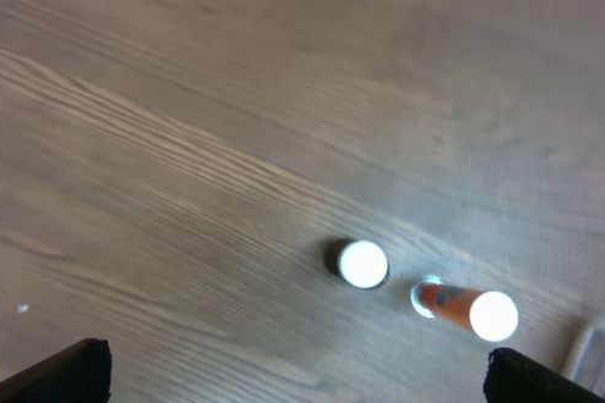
Operator: Check: the white cap seen at (494, 310) lies to the left of the end effector?
Robot: nope
Operator: Given the gripper's current pointing direction, how far ahead of the fingertips is the white cap seen at (494, 310)?
Robot: 11.0 cm
